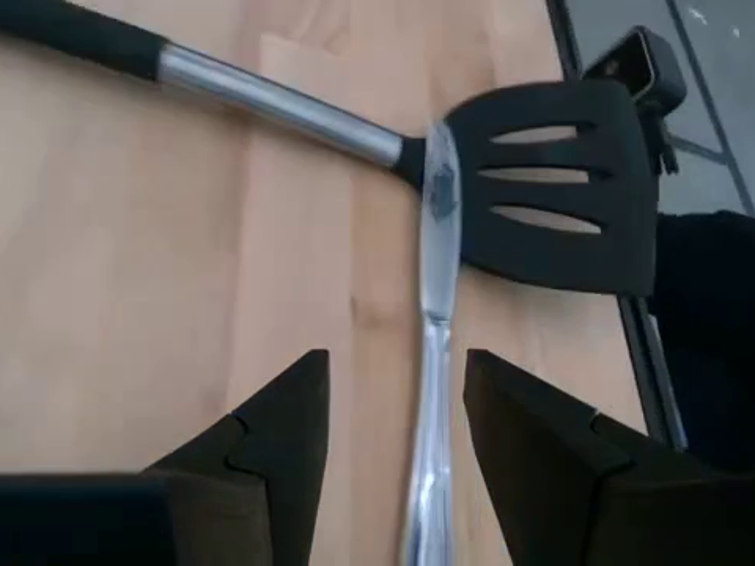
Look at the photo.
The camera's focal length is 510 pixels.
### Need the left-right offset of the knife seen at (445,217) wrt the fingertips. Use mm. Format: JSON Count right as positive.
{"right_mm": 32}

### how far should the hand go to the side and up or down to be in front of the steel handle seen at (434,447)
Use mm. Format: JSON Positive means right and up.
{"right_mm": 21, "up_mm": -69}

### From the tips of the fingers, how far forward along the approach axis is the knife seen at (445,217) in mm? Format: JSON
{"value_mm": 134}

